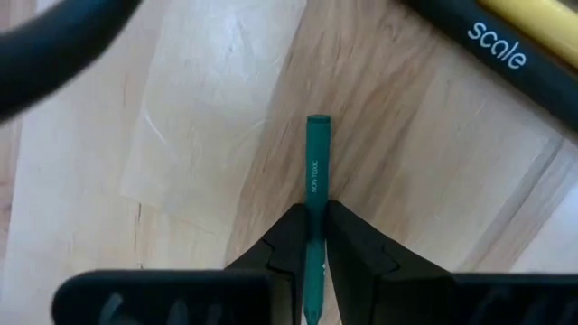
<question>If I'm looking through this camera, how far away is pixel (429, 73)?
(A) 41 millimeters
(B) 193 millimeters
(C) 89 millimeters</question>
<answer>C</answer>
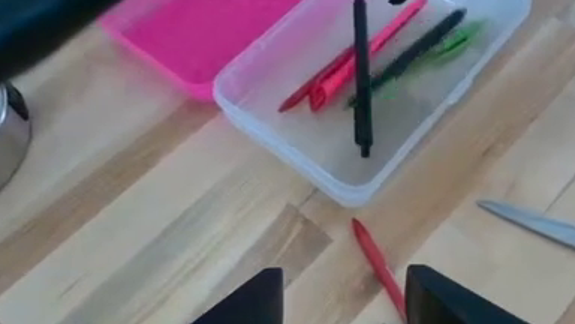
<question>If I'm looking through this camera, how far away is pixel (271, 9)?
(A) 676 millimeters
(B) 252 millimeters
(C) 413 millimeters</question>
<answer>C</answer>
